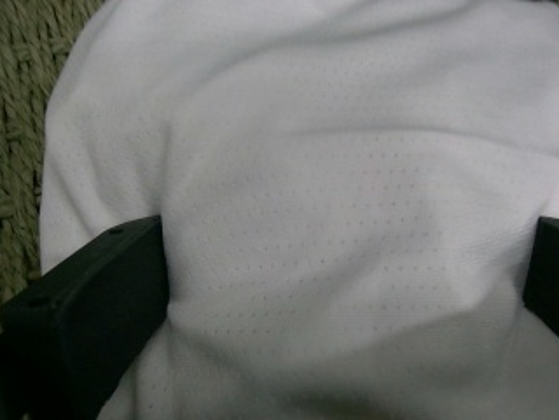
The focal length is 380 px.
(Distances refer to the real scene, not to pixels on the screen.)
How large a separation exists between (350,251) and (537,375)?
5.1 cm

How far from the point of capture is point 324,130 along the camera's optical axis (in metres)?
0.083

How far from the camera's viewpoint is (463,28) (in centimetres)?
9.4

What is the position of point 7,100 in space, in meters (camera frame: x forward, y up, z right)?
(0.134, 0.037, -0.091)

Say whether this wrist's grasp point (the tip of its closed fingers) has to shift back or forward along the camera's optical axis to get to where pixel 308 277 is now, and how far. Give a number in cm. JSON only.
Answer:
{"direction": "back", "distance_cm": 3.5}

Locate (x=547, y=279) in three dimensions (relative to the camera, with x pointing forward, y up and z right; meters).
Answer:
(0.078, -0.015, 0.058)

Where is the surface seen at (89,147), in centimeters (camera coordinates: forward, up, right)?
(9.6, 1.5, -4.6)

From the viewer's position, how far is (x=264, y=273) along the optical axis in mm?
79

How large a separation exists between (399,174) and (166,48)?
0.216 ft

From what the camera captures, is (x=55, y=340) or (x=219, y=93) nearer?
(x=55, y=340)

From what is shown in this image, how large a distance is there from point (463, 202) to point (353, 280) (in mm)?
29

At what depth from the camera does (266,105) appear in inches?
3.39

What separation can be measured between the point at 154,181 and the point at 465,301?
0.073 meters

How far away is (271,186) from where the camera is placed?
0.265 ft

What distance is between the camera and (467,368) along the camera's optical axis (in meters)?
0.075

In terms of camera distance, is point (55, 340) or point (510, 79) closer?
point (55, 340)

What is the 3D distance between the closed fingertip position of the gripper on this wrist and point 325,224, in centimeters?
3.5

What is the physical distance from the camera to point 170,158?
88 millimetres

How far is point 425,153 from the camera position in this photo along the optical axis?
3.11 inches

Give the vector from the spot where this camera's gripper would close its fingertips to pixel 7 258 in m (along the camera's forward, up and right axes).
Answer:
(0.012, -0.007, -0.103)

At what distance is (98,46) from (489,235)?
0.105 m

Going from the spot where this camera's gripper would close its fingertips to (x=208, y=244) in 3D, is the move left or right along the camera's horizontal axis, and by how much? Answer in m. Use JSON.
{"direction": "left", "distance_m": 0.034}

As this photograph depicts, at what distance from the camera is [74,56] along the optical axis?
0.337ft

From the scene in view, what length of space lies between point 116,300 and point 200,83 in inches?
2.03
